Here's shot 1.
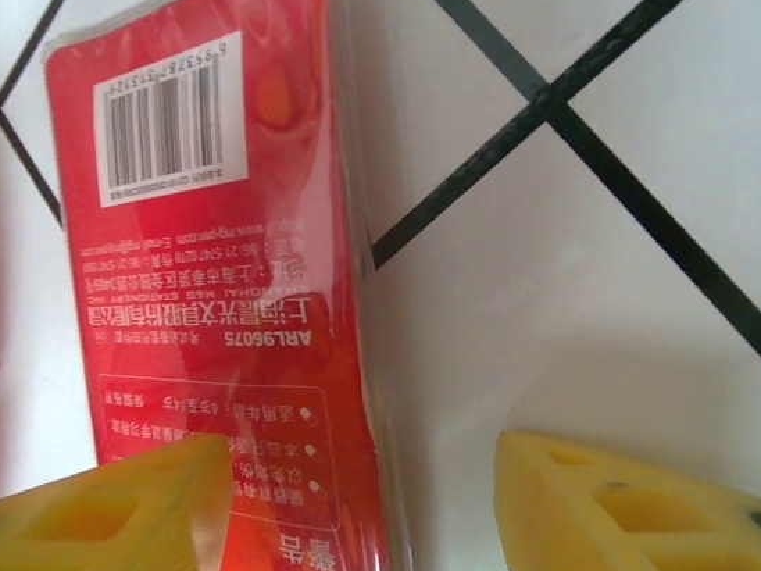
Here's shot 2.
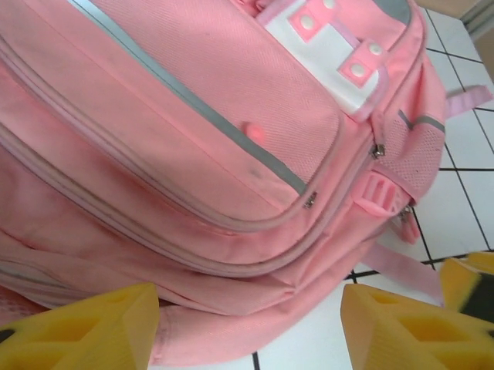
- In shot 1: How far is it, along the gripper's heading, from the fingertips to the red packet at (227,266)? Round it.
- ~2 cm
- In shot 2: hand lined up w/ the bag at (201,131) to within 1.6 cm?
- no
